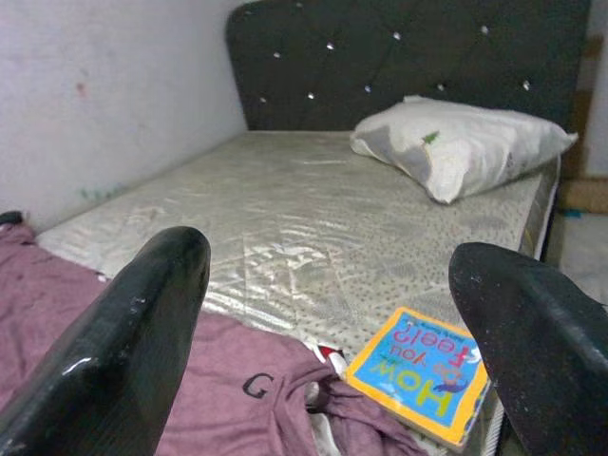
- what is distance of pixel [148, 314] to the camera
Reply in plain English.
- In this image, the depth of pixel [148, 314] is roughly 6.6 cm.
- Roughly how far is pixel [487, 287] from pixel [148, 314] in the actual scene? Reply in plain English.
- The distance separating pixel [487, 287] and pixel [148, 314] is roughly 6.9 cm.
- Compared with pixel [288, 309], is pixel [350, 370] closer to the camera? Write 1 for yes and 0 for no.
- 1
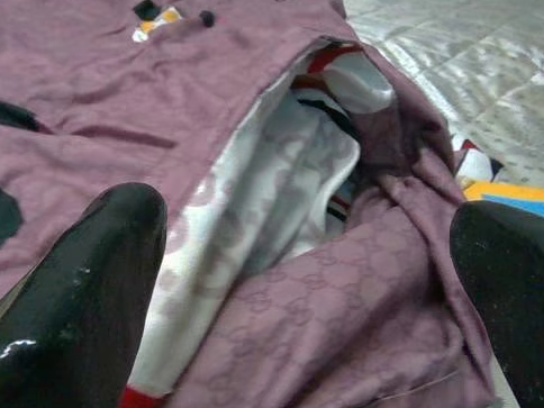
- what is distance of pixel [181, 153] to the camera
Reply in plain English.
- In this image, the depth of pixel [181, 153] is roughly 17.9 cm.
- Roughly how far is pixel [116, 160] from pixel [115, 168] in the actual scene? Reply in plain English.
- The distance separating pixel [116, 160] and pixel [115, 168] is roughly 0.8 cm.
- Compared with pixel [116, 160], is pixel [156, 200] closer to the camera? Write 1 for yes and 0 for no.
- 1
